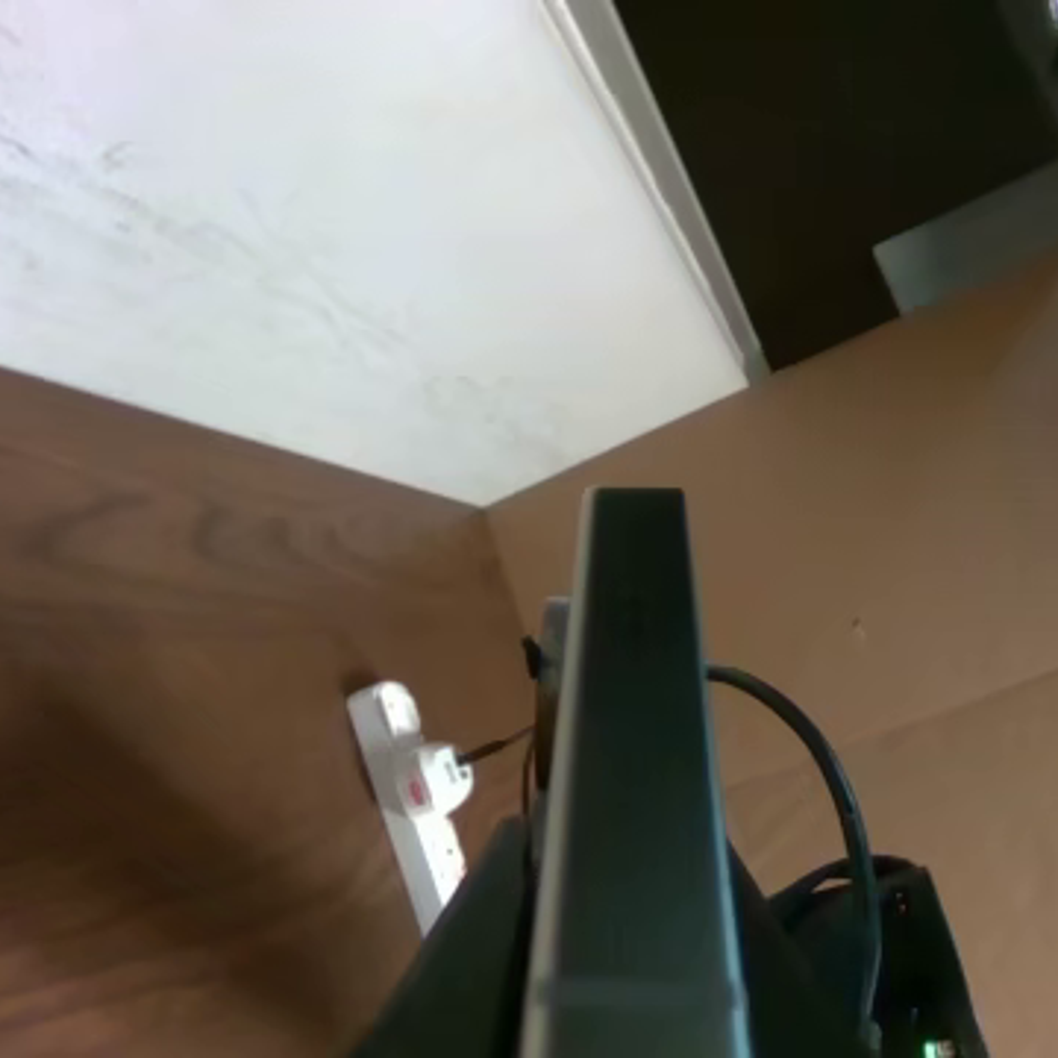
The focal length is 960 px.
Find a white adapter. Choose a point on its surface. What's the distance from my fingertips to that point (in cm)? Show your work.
Where the fingertips would meet: at (606, 867), depth ≈ 9.5 cm
White adapter: at (415, 774), depth ≈ 70.0 cm
Ahead = object depth - fingertip depth = 70.0 - 9.5 = 60.5 cm
Right of the fingertips ≈ -14.6 cm
Down from the fingertips ≈ 14.6 cm
Distance = sqrt(ahead^2 + right^2 + down^2) = sqrt(60.5^2 + (-14.6)^2 + 14.6^2) = 63.9 cm
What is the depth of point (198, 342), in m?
0.58
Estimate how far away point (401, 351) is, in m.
0.69
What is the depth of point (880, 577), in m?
1.03
